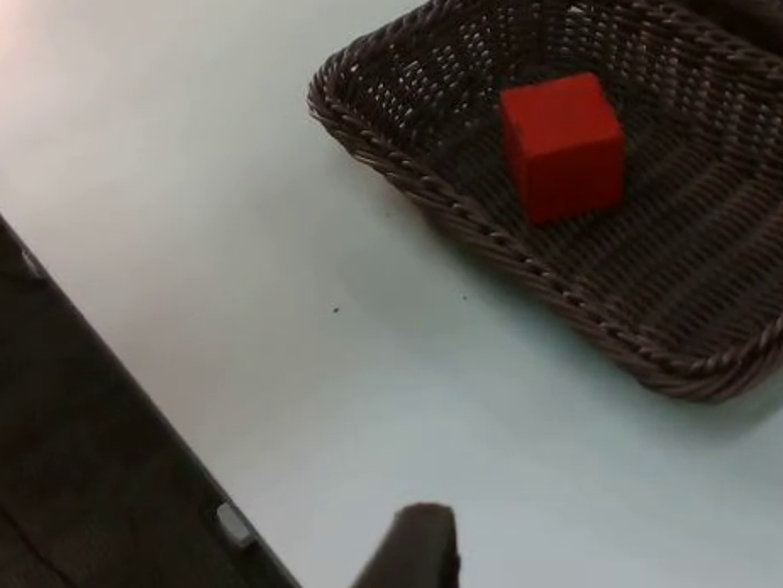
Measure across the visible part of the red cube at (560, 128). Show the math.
True size ~ 6.7 cm
Endpoints: (551, 82), (579, 213)
Size in the image = sqrt((579 - 551)**2 + (213 - 82)**2) = 134 px
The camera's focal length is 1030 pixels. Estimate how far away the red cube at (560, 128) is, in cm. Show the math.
Depth = focal length * true size / size in the image = 1030 * 6.7 / 134 = 51.5 cm
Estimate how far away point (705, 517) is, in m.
0.43
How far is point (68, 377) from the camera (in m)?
1.48
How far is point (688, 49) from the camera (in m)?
0.55
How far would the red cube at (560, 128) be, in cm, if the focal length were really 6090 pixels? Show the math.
Depth = focal length * true size / size in the image = 6090 * 6.7 / 134 = 304.5 cm
